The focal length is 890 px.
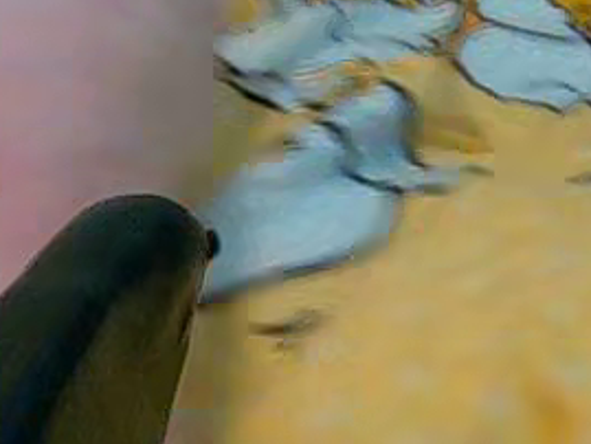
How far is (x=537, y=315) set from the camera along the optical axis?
11.67 inches

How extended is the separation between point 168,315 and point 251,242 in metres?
0.258

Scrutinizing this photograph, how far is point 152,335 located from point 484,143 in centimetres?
37.4

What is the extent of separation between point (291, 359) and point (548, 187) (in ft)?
0.713

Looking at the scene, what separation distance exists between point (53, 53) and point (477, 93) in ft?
1.170

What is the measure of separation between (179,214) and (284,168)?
29.3 cm

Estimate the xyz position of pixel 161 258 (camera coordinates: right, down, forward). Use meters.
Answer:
(-0.013, 0.004, 0.095)

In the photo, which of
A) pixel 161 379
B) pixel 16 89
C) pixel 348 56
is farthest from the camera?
pixel 348 56

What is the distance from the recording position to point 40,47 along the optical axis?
0.900 feet

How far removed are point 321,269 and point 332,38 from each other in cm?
33.2

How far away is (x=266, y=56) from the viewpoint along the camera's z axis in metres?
0.599

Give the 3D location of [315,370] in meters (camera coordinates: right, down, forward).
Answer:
(0.007, 0.048, 0.299)

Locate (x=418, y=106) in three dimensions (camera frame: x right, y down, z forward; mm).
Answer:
(60, -56, 432)

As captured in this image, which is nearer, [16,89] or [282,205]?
[16,89]

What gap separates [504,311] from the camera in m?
0.303

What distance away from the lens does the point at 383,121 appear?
42.2 cm

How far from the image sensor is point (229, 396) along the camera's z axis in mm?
292

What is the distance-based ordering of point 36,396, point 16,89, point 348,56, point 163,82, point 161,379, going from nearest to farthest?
point 36,396, point 161,379, point 16,89, point 163,82, point 348,56

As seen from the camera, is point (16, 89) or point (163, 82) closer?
point (16, 89)

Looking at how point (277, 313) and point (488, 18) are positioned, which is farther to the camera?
point (488, 18)

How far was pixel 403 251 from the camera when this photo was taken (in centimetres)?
35.5

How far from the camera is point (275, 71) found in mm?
571

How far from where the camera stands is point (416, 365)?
29.4 cm
